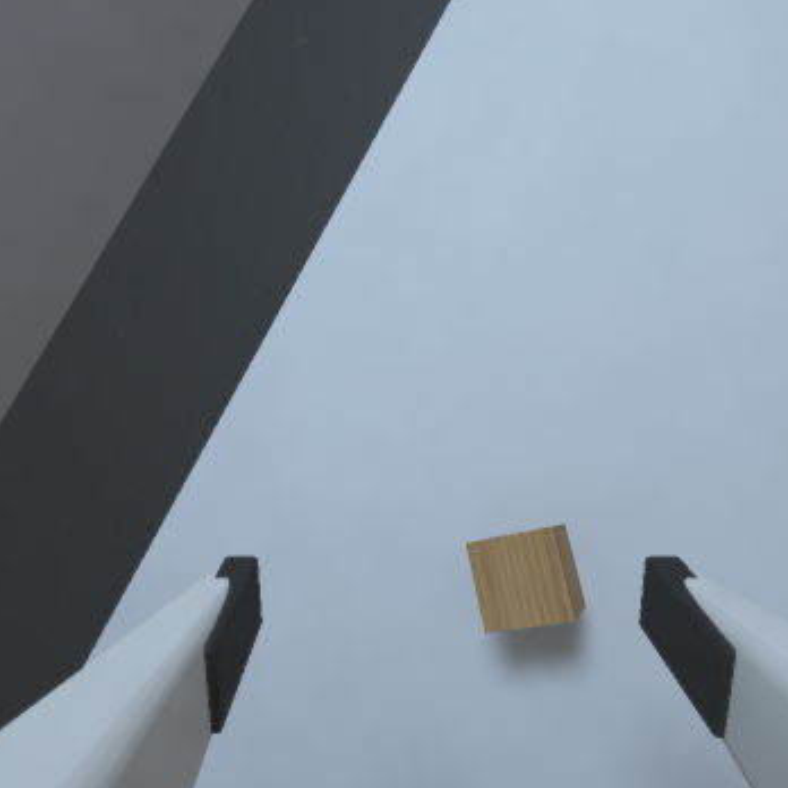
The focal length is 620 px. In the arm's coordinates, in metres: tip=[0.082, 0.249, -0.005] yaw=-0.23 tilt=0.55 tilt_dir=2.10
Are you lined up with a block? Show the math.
Block: at (526, 580)
Where the gripper would land: (528, 557)
Error right in the picture ≈ -0.002 m
Error up in the picture ≈ -0.007 m
Picture right, in the arm's axes = (cos(yaw), sin(yaw)) = (cos(-0.23), sin(-0.23)) = (0.974, -0.228)
Picture up, in the arm's axes = (-sin(yaw), cos(yaw)) = (0.228, 0.974)
Move = error right · picture right + error up · picture up = -0.002 · (0.974, -0.228) + (-0.007) · (0.228, 0.974) = (-0.004, -0.006) m
New position = tip + move = (0.082, 0.249) + (-0.004, -0.006) = (0.078, 0.243) m
Distance to move = √((-0.004)² + (-0.006)²) = 0.007 m
Lined up (within 0.02 m)? 0.007 < 0.02, so yes
